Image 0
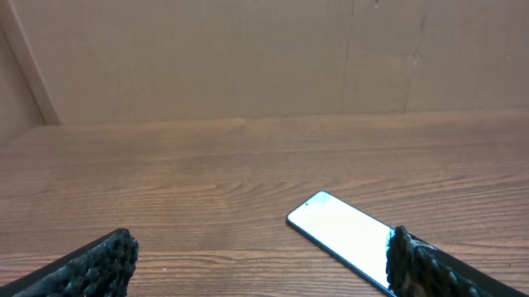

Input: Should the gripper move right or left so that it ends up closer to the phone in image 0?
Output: Right
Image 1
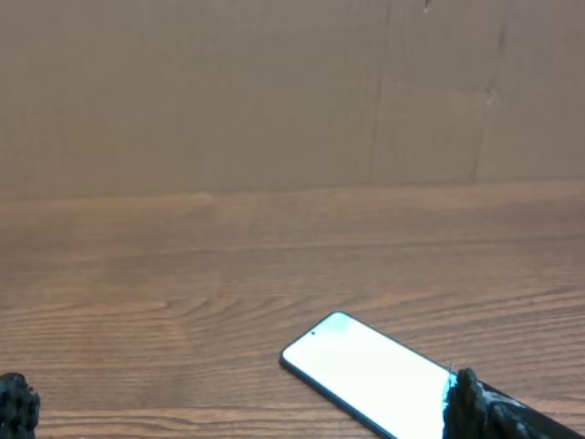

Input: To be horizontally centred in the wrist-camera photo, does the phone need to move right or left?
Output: Left
